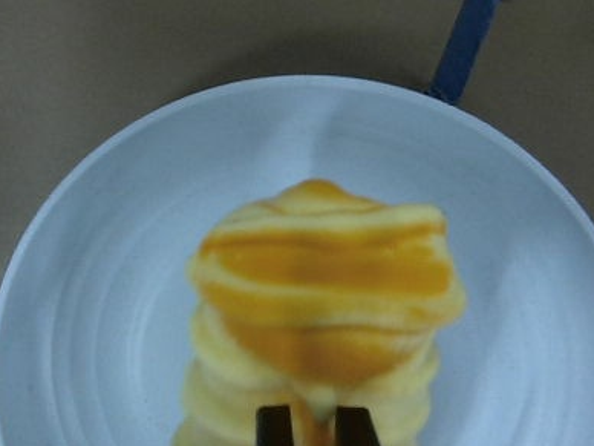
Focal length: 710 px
> Report the point-to-point distance between point (288, 324) and the plate seen at (104, 333). In centimeters, please. Digits only.
10.6
> Quick one: point (219, 46) nearer the lens than the bread seen at (317, 287)? Yes or no?
no
> From the camera, how far is point (568, 200), in centimeters? Digits only.
20.4
> please estimate depth for the plate seen at (104, 333)
In centimeters, please. Digits only.
23.7
> Point (527, 103) is how far from the camera, in centimeters? Digits only.
22.2
> Estimate the distance that separates the bread seen at (317, 287) and point (219, 46). In centimeters, please. Digits only.
10.2
> Between point (314, 385) and point (331, 2), what's closest to the camera?
point (314, 385)
